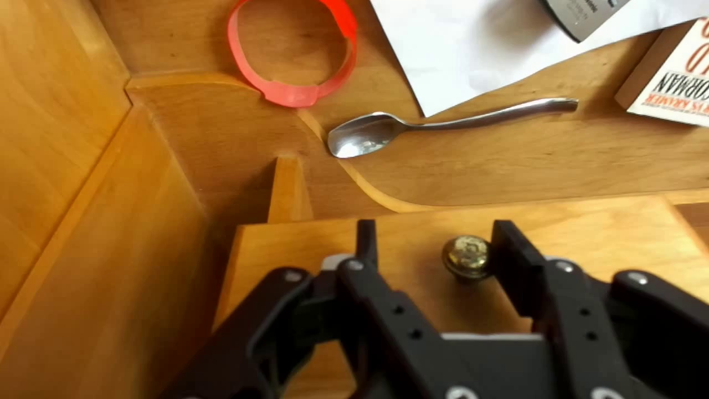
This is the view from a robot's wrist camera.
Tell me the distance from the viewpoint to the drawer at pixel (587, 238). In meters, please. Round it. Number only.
0.18
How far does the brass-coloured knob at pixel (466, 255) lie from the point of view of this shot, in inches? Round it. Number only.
6
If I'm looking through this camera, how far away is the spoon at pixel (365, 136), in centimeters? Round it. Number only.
34
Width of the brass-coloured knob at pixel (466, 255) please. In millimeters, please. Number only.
18
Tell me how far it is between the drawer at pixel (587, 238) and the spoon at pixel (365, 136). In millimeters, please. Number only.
205
